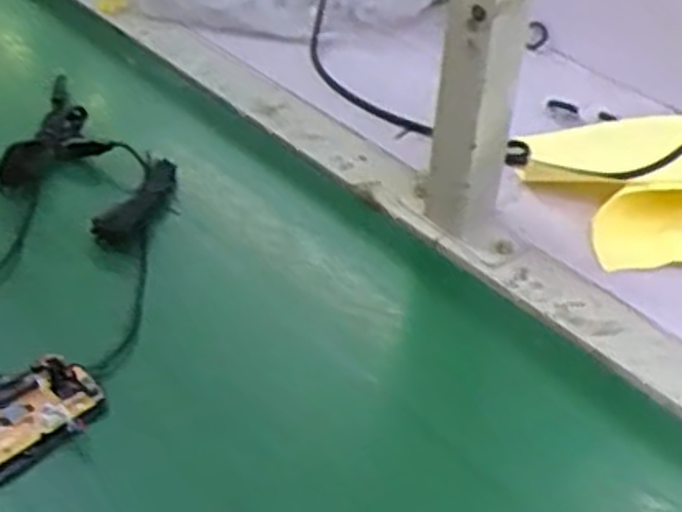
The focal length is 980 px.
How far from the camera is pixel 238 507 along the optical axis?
0.546 m

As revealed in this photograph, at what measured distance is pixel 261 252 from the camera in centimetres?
70.2

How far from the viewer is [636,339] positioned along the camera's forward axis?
0.645 metres

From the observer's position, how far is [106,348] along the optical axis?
0.610 m

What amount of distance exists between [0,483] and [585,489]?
12.63 inches

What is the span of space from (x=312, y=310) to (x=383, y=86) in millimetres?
360

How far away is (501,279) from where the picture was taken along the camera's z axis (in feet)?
2.257

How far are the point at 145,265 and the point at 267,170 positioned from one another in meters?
0.160

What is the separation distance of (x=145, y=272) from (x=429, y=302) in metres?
0.197

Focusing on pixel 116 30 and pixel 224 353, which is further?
pixel 116 30

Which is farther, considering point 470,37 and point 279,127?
point 279,127

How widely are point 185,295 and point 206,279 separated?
23 millimetres

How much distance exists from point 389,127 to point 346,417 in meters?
0.339

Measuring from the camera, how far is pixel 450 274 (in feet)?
2.303

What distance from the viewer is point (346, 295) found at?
66.2 centimetres

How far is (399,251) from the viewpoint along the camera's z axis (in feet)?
2.357

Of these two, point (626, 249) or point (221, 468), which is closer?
point (221, 468)

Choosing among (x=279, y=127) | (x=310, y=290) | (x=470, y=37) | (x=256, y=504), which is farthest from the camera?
(x=279, y=127)

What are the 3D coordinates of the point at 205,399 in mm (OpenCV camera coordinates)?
(-84, 88, 598)

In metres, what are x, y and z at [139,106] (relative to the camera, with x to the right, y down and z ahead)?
(-0.209, -0.155, 1.018)

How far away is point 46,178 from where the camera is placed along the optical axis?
0.756 m

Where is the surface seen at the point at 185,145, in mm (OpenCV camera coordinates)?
(-137, -97, 861)

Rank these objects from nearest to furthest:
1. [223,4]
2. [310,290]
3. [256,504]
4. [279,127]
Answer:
1. [256,504]
2. [310,290]
3. [279,127]
4. [223,4]
